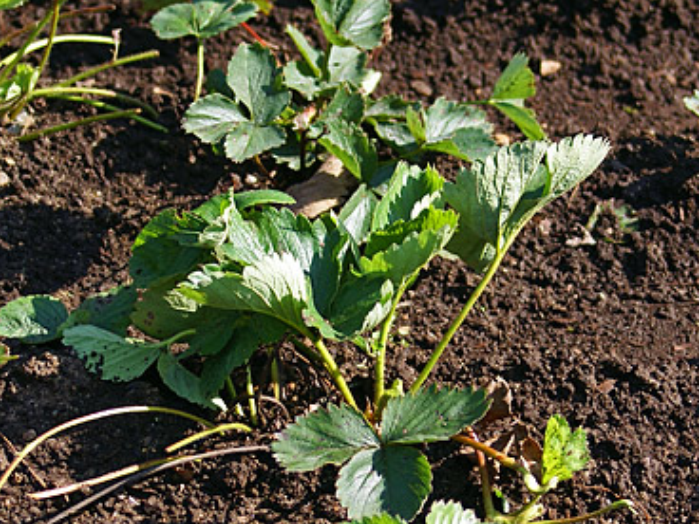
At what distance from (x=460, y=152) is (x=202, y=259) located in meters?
0.54

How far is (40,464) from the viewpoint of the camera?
6.51ft

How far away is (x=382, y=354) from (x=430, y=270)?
0.38 m

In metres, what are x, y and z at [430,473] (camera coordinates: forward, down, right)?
(1.87, 0.30, 0.11)

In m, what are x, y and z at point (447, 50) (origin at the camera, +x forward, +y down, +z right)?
(2.83, -0.44, 0.20)

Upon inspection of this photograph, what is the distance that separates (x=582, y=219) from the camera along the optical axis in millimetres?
2511

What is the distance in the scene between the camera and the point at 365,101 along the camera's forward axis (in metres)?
2.44

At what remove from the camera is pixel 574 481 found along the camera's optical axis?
207 centimetres

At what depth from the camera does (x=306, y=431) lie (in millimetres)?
1885

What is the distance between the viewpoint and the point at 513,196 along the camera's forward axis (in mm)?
2049

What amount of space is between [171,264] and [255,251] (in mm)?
211

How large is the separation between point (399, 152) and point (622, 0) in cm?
80

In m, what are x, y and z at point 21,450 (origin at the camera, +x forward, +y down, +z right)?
(1.99, 0.28, -0.49)

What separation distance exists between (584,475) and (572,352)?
250mm

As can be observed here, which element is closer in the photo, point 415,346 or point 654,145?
point 415,346

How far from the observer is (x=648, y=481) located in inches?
82.0

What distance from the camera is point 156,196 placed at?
2.44 metres

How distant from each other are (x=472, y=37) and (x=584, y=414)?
1009mm

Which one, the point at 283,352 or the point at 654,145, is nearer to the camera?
the point at 283,352

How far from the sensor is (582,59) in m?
2.85

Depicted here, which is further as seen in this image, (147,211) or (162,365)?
(147,211)
